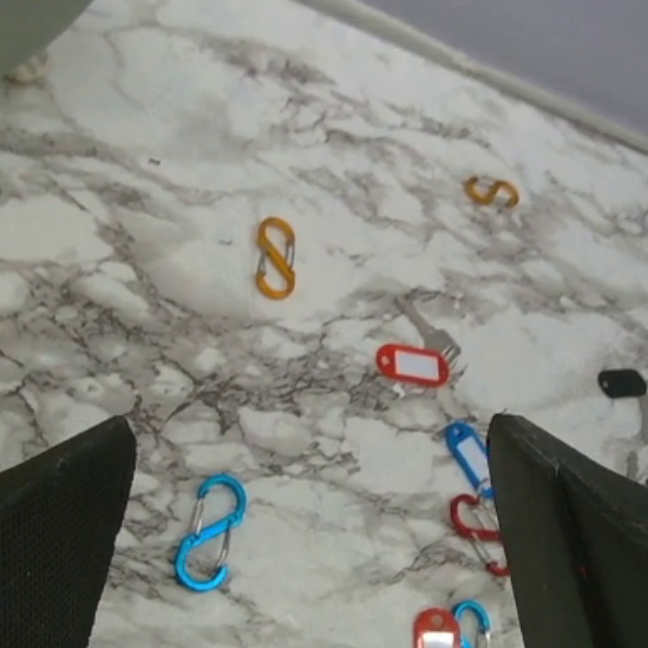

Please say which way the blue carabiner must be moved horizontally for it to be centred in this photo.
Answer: right
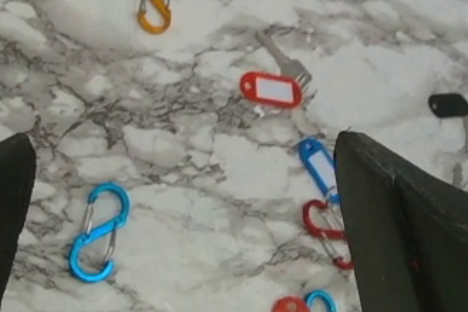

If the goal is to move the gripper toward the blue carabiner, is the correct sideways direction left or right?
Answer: left
